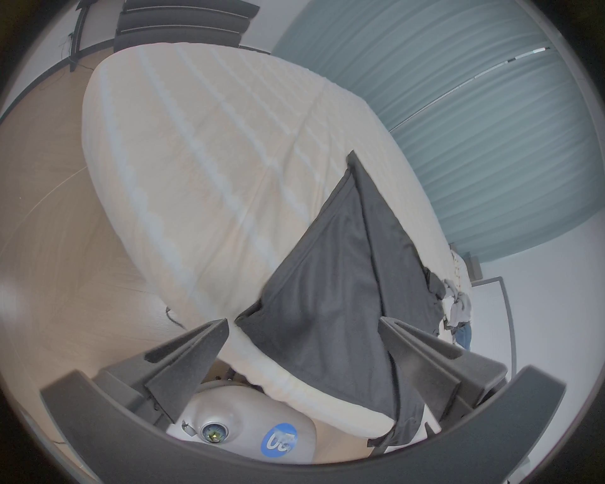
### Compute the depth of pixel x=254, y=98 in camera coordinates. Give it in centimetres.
The depth is 21.8 cm.

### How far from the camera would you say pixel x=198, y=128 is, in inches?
Approximately 5.7 in.

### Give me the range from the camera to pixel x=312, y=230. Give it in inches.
Estimated at 7.8 in.

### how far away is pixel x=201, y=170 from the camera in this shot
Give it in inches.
5.5 in.

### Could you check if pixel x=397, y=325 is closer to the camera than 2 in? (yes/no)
No

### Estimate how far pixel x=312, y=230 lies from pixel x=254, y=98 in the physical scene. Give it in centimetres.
Somewhere around 24.9 cm.

